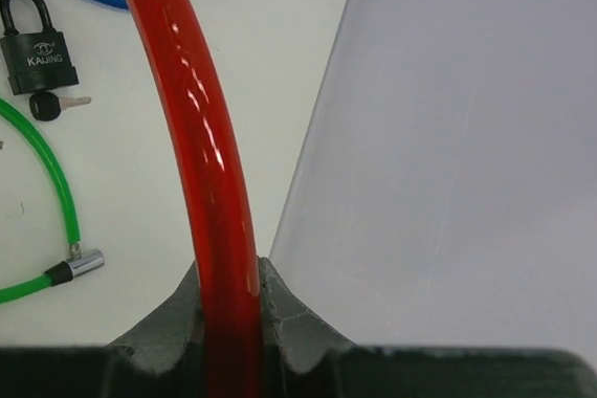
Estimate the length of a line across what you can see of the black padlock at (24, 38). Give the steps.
Physical span: about 4.7 cm
Opposite edges: (0, 44), (56, 31)
Apparent span = sqrt((56 - 0)^2 + (44 - 31)^2) = 57 px
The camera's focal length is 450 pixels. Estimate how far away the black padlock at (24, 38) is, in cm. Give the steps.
Depth = focal length * physical span / apparent span = 450 * 4.7 / 57 = 37.1 cm
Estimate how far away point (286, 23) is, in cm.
67.8
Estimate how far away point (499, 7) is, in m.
0.654
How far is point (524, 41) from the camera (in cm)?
62.0
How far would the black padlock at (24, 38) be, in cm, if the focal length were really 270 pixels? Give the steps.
Depth = focal length * physical span / apparent span = 270 * 4.7 / 57 = 22.3 cm
